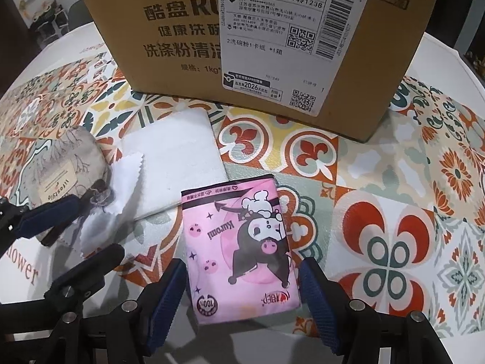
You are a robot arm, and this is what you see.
How wide does the pink cartoon-printed tissue pack measure?

5.0 centimetres.

